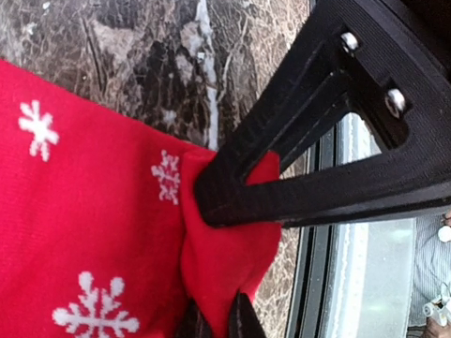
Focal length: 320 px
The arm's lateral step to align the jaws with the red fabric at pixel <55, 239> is 3.8 cm left.
